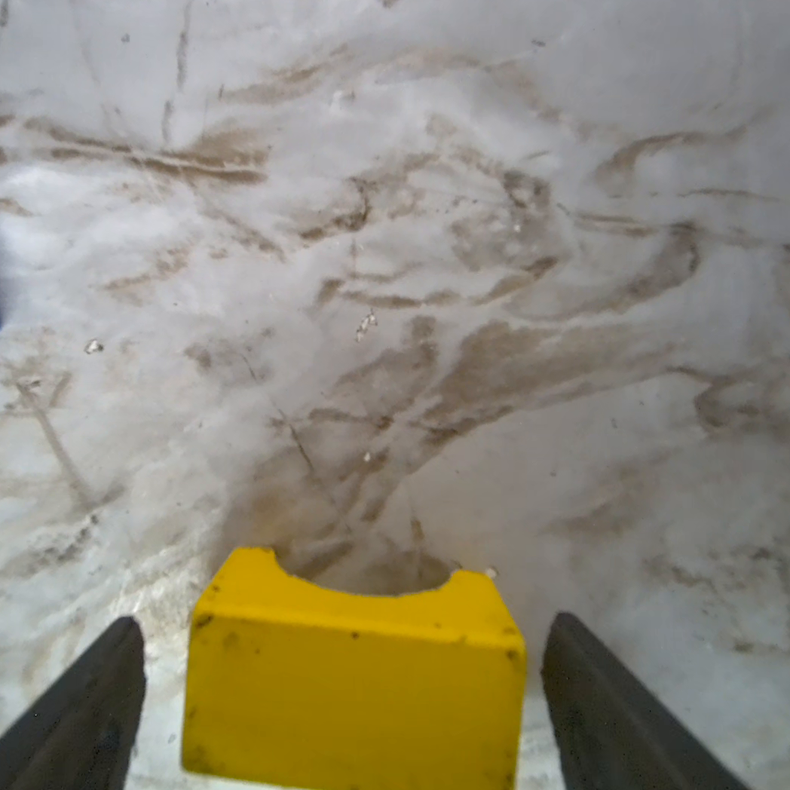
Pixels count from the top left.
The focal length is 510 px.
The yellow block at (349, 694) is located 0.9 cm from the end effector's fingertips.
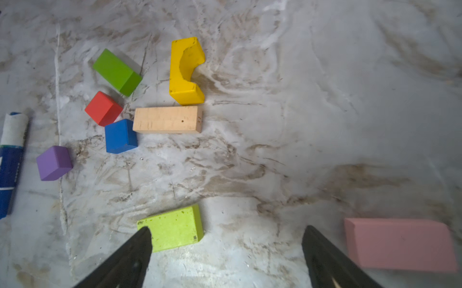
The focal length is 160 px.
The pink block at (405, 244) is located 13.4 cm from the end effector's fingertips.
